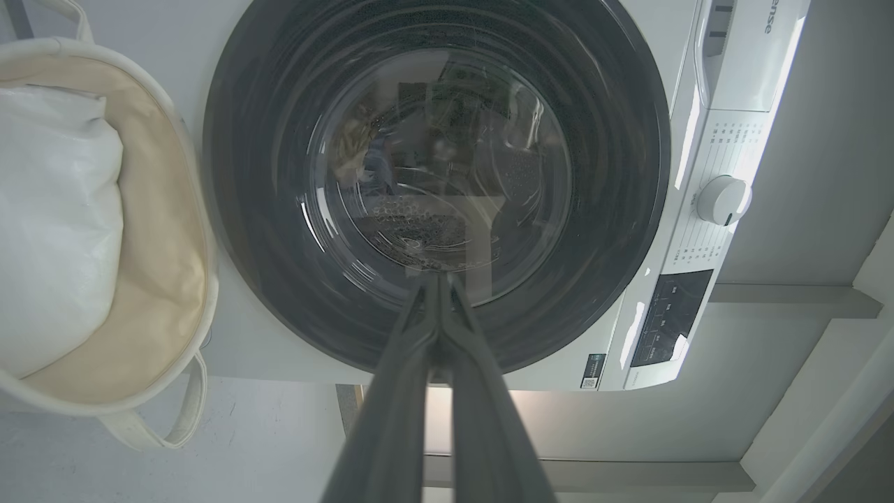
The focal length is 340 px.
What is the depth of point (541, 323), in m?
0.422
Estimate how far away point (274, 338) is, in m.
0.514
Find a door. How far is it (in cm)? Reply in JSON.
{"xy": [280, 175], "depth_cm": 37.3}
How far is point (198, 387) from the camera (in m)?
0.408
